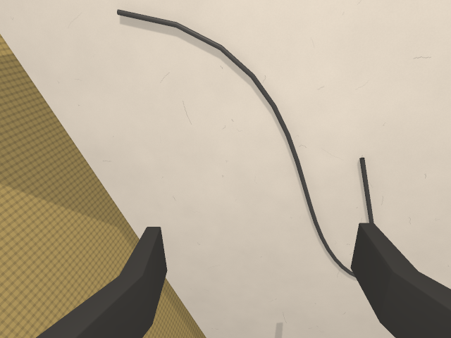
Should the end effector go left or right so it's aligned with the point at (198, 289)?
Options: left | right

left

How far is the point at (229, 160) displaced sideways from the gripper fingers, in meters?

0.012 meters to the left

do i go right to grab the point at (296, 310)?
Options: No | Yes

Yes

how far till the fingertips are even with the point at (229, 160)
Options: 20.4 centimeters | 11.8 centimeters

11.8 centimeters

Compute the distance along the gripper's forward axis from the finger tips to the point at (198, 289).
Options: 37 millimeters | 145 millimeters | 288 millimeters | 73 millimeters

145 millimeters

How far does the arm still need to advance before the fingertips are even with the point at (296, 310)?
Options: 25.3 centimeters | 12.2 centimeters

12.2 centimeters

